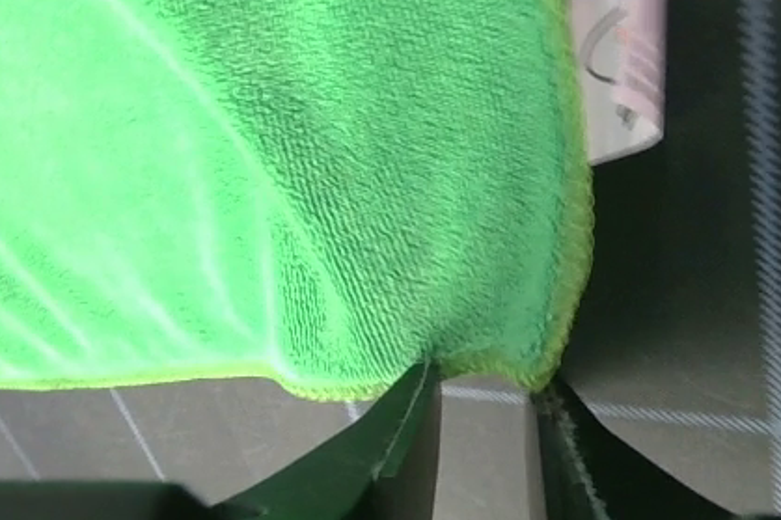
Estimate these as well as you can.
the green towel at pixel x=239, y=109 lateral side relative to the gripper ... left
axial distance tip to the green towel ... 4 cm
